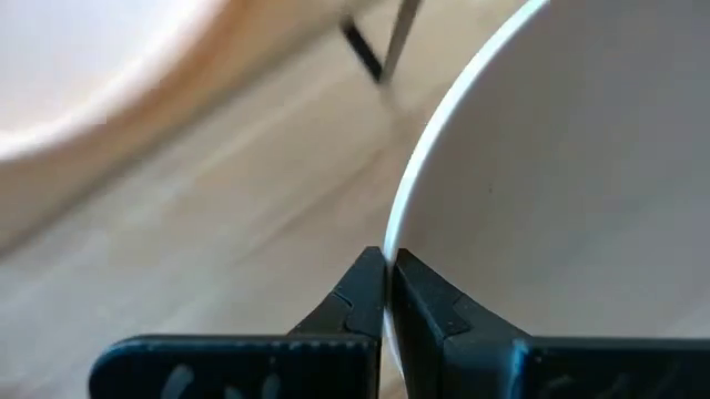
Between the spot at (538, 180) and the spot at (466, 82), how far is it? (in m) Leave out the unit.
0.05
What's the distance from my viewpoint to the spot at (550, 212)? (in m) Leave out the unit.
0.13
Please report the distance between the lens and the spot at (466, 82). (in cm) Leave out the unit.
9
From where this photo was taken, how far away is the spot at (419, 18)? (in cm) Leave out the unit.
26
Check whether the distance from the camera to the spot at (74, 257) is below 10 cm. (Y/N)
N
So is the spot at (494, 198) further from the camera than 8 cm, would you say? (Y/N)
Y
